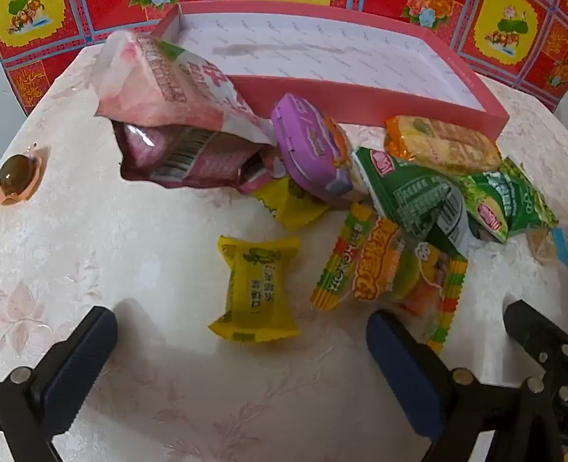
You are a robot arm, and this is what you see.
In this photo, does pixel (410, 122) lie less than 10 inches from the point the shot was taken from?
yes
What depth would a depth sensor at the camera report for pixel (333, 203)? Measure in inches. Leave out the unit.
5.3
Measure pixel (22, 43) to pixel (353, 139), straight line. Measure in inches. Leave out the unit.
15.1
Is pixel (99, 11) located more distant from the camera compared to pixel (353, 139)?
yes
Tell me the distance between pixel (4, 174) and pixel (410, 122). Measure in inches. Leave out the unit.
9.7
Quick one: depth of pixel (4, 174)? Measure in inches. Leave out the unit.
4.6
